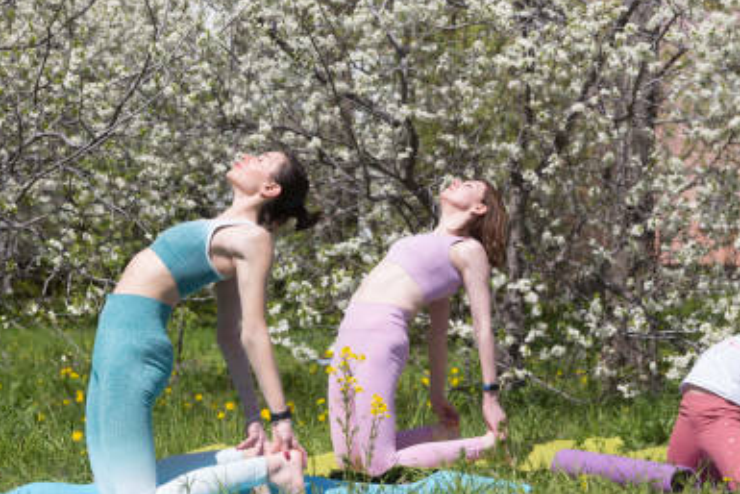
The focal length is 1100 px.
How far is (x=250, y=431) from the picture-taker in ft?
13.8

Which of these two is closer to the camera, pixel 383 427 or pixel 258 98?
pixel 383 427

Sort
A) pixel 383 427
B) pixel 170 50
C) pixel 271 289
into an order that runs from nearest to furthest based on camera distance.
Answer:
pixel 383 427 → pixel 170 50 → pixel 271 289

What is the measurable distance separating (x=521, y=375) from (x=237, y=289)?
2651 millimetres

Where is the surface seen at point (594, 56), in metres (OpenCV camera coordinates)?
(1.28, -1.09, 6.29)

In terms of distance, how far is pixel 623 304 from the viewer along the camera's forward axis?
6925mm

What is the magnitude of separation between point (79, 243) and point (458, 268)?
2.97 meters

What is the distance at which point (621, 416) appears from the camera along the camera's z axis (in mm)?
6045

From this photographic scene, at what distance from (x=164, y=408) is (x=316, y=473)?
73.3 inches

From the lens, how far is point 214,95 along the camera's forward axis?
6.96 m

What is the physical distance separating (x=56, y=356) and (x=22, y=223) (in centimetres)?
301

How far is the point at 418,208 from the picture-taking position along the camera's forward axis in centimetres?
709

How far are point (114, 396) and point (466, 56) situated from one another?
12.1 feet

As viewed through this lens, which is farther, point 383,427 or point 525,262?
point 525,262

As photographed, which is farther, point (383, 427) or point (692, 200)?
point (692, 200)

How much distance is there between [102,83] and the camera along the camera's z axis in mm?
6113

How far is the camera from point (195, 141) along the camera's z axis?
704 cm

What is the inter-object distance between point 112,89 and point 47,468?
2.59 m

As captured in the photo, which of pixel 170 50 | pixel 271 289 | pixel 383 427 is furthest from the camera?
pixel 271 289

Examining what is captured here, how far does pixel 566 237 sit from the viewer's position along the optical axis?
7.30 metres

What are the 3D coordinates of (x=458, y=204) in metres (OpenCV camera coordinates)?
(0.41, -0.20, 5.08)

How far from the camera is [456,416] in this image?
5202mm

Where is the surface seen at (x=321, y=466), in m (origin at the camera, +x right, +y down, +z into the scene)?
(-0.21, 0.96, 4.86)
